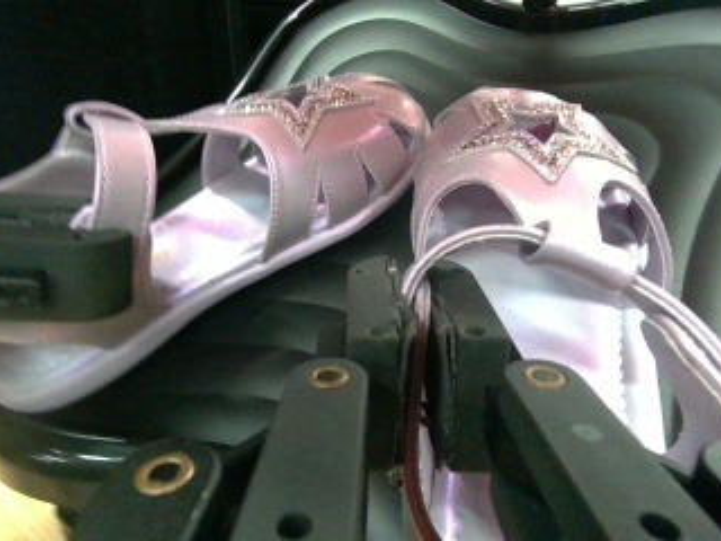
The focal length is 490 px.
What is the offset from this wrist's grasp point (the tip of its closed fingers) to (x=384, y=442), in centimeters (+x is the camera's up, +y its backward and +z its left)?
(-2.2, 3.3, 0.6)

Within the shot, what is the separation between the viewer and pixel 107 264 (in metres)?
0.117

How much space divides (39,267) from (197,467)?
82 mm

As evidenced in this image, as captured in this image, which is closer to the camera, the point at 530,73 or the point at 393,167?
the point at 393,167

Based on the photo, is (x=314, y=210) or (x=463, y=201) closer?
(x=463, y=201)

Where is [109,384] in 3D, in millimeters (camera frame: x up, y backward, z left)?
(-38, -165, 85)

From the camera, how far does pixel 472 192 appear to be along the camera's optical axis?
0.128m

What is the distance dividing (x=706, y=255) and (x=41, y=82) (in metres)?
1.157

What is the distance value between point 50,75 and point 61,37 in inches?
3.11

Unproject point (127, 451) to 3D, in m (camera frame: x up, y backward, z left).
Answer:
(-0.054, -0.145, 0.069)

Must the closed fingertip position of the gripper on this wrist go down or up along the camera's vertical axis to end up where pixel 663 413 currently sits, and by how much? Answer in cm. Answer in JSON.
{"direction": "down", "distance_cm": 2.5}

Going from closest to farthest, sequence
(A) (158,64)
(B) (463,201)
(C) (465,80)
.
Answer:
(B) (463,201)
(C) (465,80)
(A) (158,64)

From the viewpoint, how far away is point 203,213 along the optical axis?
0.188 m

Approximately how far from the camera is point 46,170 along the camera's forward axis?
15.5 centimetres

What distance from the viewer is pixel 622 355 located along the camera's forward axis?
0.352ft

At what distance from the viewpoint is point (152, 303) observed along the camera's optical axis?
0.499ft

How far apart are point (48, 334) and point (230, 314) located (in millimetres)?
60

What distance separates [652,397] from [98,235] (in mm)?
132

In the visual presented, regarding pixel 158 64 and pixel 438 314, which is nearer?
pixel 438 314

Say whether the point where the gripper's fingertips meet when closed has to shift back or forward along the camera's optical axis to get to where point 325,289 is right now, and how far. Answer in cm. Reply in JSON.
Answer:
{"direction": "forward", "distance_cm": 6.6}

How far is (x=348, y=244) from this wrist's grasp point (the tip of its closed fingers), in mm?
77

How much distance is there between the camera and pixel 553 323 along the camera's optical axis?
11.2 centimetres

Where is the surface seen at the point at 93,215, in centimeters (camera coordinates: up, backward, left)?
(1.4, -12.0, 6.5)

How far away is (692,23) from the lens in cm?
20.4

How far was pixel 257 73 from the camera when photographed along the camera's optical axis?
0.899 ft

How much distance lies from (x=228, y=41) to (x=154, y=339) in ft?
3.959

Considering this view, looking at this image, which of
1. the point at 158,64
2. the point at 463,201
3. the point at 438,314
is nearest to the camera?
the point at 438,314
